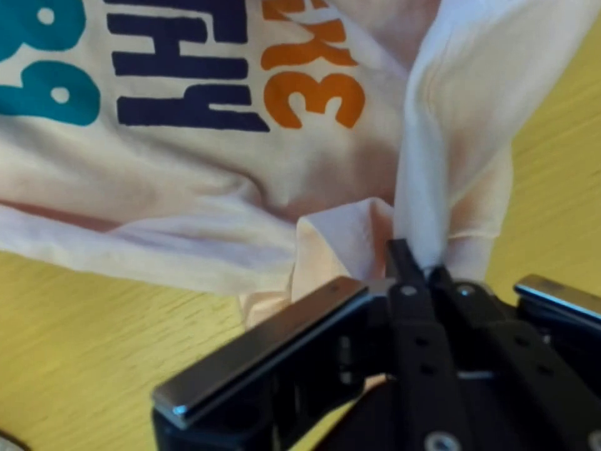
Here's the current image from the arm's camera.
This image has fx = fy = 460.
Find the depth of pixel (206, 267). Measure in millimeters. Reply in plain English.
It's roughly 200 mm from the lens.
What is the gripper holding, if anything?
A fold of pale fabric
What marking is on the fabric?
It has large printed letters or characters in teal, dark purple and orange.
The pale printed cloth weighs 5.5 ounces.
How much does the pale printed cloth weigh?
5.5 ounces
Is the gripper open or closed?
The gripper looks closed, with its tips pinched together on the fabric.
